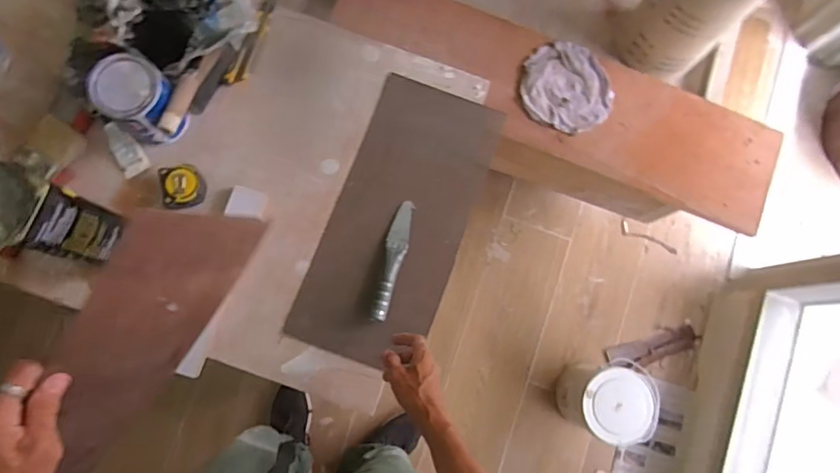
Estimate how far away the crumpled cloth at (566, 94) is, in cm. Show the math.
Edge pixels: (517, 94), (614, 94)
True size across the line of sight ≈ 19.7 cm
Size in pixels = 614 - 517 = 97 px
Focal length ≈ 520 px
Distance = focal length × true size / size in pixels = 520 × 19.7 / 97 = 105.6 cm
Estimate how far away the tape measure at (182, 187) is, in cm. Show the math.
Edge pixels: (159, 187), (207, 187)
True size across the line of sight ≈ 7.7 cm
Size in pixels = 207 - 159 = 48 px
Distance = focal length × true size / size in pixels = 520 × 7.7 / 48 = 83.4 cm
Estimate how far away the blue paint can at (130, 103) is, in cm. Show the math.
Edge pixels: (95, 63), (179, 137)
True size across the line of sight ≈ 17.7 cm
Size in pixels = √((179 - 95)² + (137 - 63)²) = 112 px
Distance = focal length × true size / size in pixels = 520 × 17.7 / 112 = 82.2 cm
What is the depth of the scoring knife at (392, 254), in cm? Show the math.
Edge pixels: (405, 200), (379, 322)
True size across the line of sight ≈ 20.4 cm
Size in pixels = √((405 - 379)² + (322 - 200)²) = 125 px
Distance = focal length × true size / size in pixels = 520 × 20.4 / 125 = 84.9 cm
